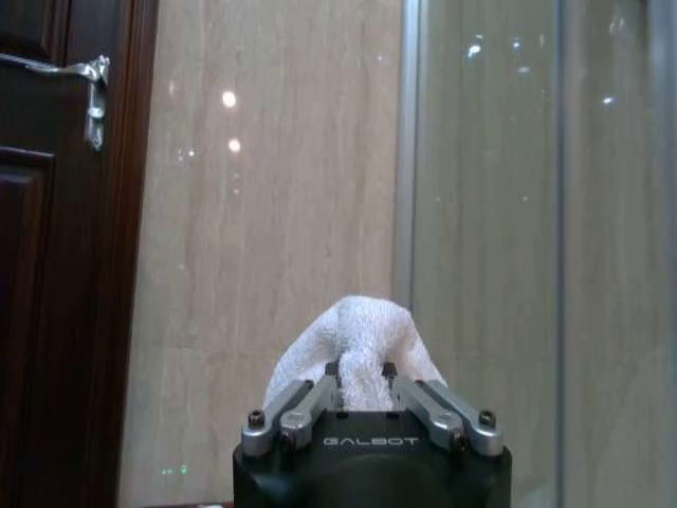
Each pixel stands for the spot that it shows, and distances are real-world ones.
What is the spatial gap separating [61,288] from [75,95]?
28.8 centimetres

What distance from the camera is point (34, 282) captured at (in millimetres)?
647

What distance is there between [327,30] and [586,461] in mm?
705

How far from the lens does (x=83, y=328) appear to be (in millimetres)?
664

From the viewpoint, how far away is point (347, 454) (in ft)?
0.384

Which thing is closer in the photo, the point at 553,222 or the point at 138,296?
the point at 553,222

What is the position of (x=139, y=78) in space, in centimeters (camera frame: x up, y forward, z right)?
(24.7, 60.8, -36.5)

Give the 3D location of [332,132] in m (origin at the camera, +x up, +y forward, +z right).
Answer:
(0.203, 0.719, -0.019)

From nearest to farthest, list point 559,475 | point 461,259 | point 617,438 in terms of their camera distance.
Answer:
point 617,438 < point 559,475 < point 461,259

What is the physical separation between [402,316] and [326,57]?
623 millimetres

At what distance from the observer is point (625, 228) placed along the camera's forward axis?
1.059 ft

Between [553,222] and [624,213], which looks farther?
[553,222]

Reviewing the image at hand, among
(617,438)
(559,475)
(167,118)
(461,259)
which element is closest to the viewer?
(617,438)

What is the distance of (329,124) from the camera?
2.353 feet

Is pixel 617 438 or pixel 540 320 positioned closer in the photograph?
pixel 617 438

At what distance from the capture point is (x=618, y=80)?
13.25 inches

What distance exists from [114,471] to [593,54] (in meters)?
0.804

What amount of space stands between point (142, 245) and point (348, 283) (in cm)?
39.3

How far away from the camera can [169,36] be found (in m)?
0.641

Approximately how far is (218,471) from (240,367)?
0.145 meters

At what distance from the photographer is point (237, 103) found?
0.670 m

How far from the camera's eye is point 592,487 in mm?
334

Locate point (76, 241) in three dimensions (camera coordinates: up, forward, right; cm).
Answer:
(2.9, 66.6, -52.3)
